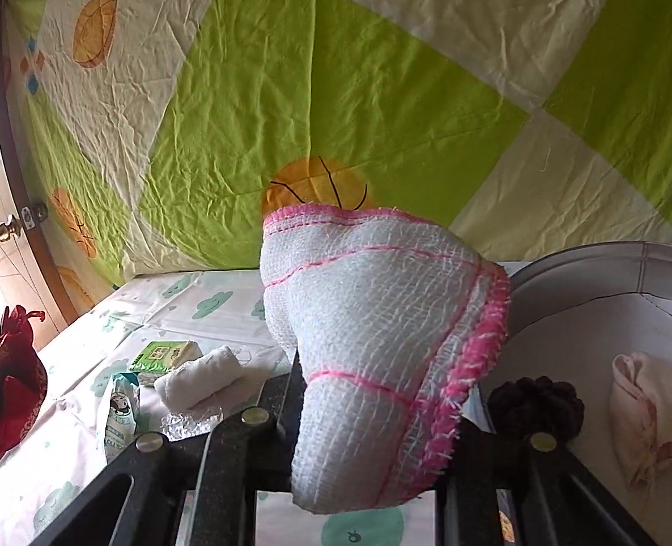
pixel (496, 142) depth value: 30 centimeters
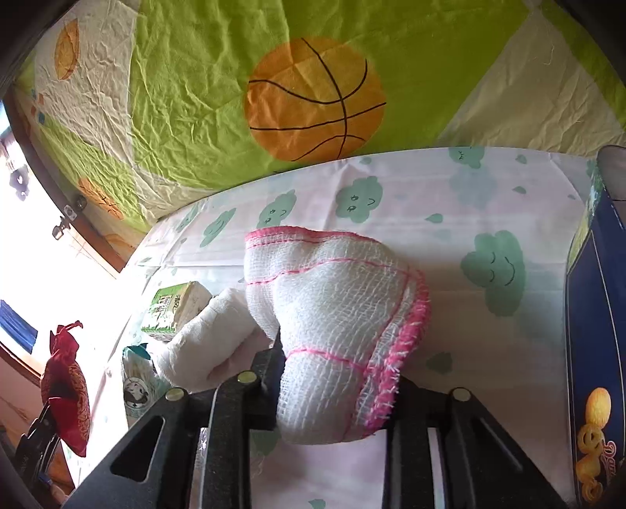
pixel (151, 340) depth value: 20 centimeters
